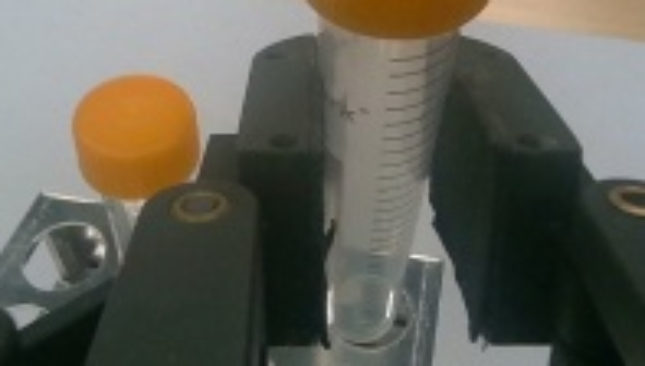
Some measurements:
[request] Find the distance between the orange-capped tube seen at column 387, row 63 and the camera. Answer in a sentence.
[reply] It's 6.7 centimeters away.
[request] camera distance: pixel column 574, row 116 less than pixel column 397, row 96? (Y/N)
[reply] N
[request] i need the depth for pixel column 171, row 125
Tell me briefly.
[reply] Somewhere near 12.0 centimeters.
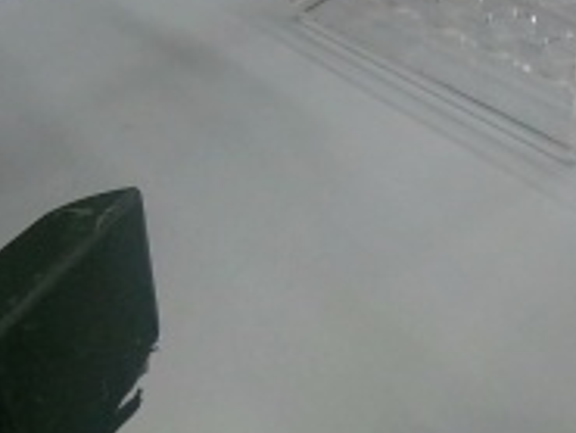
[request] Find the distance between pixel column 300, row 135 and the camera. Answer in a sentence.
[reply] It's 25.8 centimeters away.
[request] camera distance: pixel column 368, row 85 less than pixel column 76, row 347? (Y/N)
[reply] N
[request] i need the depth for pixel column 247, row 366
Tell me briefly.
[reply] Somewhere near 19.5 centimeters.
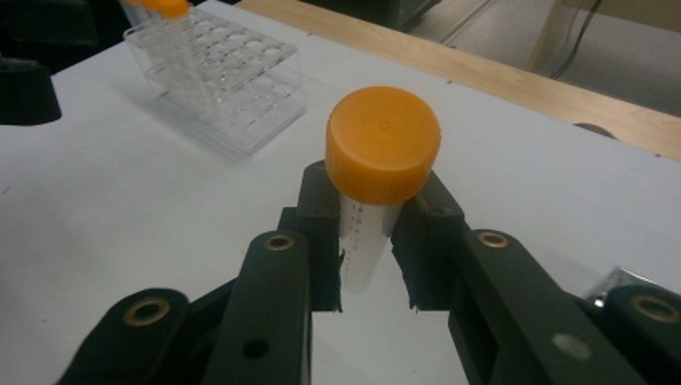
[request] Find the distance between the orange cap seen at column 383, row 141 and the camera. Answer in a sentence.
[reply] It's 6.7 centimeters away.
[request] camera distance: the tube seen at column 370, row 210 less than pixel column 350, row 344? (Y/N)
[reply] Y
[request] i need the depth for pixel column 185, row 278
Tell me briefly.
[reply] Somewhere near 25.0 centimeters.
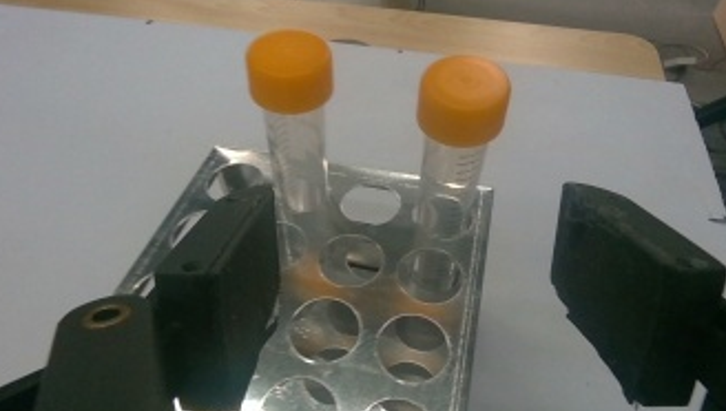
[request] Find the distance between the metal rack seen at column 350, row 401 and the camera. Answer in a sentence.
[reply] It's 11.3 centimeters away.
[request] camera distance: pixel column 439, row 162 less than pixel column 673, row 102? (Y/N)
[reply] Y
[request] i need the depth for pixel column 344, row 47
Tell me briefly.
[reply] Somewhere near 36.0 centimeters.
